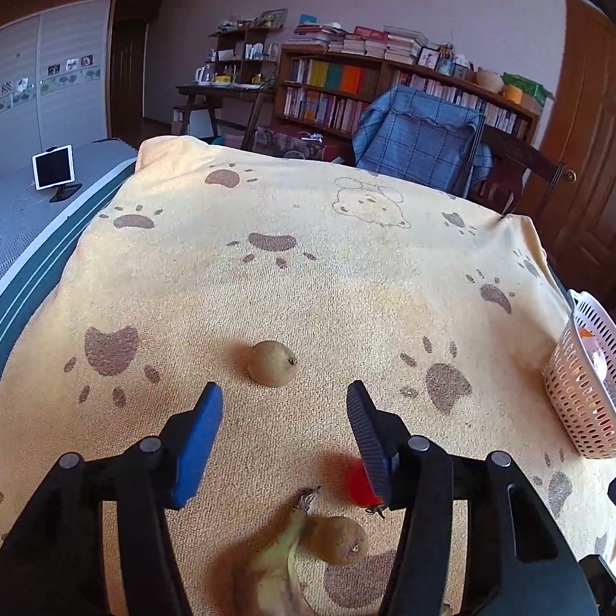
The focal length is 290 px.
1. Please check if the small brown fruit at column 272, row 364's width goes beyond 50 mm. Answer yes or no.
No.
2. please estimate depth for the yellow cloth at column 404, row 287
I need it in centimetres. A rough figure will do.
23
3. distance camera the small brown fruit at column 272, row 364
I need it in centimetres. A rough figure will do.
15
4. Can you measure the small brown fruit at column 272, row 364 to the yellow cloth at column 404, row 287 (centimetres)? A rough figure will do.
14
